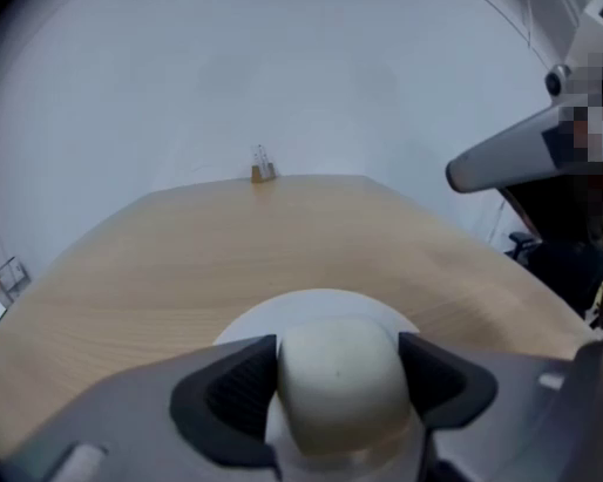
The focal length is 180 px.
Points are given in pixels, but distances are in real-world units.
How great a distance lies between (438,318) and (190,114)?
2.897 feet

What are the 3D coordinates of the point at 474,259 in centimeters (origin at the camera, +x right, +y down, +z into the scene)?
(26.8, 2.7, 19.8)

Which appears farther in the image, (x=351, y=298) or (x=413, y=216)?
(x=413, y=216)

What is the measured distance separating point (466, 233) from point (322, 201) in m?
0.33

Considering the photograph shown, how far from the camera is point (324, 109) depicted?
23.44 inches

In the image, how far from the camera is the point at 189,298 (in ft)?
0.56

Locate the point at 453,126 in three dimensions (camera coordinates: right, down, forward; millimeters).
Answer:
(736, -604, 611)

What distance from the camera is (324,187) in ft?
1.72

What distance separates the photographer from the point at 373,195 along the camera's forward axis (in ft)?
1.50

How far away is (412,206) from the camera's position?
0.38m

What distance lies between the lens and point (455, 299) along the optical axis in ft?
0.47

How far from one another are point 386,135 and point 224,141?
65.7cm

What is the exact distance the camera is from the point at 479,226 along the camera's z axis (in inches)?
35.55

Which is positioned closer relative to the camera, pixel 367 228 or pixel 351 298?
pixel 351 298

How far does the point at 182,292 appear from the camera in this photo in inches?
6.98

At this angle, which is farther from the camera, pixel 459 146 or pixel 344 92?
pixel 459 146

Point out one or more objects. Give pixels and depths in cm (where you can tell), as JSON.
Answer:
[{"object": "plate", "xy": [257, 319]}, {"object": "small holder", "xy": [263, 171], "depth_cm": 61.0}]

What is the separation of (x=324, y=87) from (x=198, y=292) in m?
0.76
